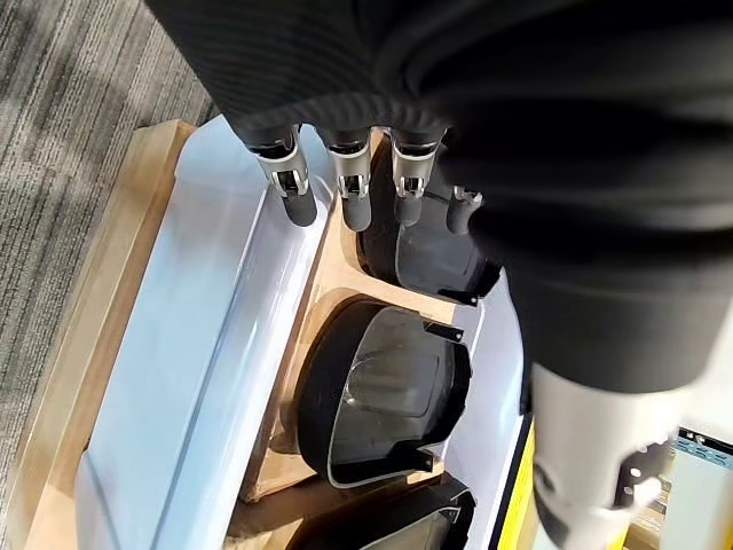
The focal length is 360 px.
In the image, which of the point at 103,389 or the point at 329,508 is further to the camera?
the point at 103,389

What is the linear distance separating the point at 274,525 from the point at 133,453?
0.106m

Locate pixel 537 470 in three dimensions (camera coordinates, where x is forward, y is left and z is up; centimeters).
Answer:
(7.7, -3.5, -3.7)

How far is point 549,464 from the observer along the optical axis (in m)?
0.073

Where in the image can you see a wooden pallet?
(103, 288)

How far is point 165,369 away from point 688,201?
0.267 m

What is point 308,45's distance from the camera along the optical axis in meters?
0.061

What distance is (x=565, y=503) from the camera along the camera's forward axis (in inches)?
2.89

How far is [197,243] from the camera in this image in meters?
0.251

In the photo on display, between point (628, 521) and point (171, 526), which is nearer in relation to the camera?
point (628, 521)

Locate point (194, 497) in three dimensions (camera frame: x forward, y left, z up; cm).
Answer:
(15.3, 7.6, -8.5)

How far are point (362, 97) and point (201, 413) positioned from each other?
0.474ft

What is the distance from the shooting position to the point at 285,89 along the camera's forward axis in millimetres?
72

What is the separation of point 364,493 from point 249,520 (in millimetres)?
103

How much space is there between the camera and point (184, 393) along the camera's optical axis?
0.205 meters

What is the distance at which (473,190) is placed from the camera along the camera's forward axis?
6.5 cm

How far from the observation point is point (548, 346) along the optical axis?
0.205 ft

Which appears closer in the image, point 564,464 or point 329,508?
point 564,464
